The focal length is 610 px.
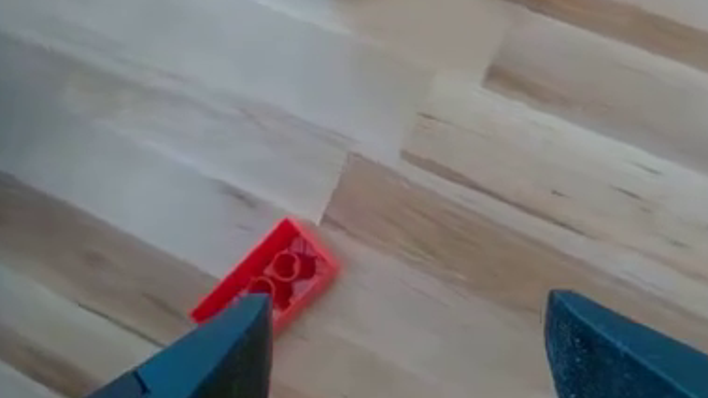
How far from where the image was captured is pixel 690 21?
0.278 metres

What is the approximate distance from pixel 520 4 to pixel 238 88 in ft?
0.475

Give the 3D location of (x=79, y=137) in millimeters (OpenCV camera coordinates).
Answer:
(-145, -32, 322)

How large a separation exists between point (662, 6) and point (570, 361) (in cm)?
24.5

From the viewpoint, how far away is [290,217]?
296 millimetres

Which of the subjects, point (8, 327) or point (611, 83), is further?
point (8, 327)

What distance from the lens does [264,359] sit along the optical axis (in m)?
0.097

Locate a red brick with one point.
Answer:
[268, 281]

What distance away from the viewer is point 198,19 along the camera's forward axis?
1.049 feet

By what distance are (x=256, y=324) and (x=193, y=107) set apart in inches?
9.48

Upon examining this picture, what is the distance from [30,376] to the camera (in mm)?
308

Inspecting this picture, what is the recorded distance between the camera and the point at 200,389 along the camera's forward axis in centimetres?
6.9

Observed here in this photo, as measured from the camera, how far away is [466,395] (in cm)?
27.1

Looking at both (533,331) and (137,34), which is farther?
(137,34)

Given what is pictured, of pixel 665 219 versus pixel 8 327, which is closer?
pixel 665 219

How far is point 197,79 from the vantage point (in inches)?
12.40

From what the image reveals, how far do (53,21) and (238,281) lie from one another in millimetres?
185

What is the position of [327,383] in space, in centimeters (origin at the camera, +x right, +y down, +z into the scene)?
(-1.2, 8.7, 28.2)
